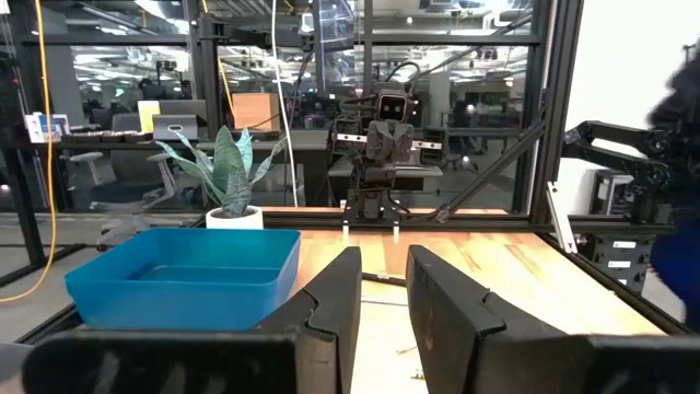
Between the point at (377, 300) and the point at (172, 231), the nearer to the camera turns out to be the point at (377, 300).
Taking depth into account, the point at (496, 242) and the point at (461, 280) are 65.4 cm apart.
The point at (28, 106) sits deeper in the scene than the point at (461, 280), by 229.0 cm.
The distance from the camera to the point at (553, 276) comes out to 54.3 cm.
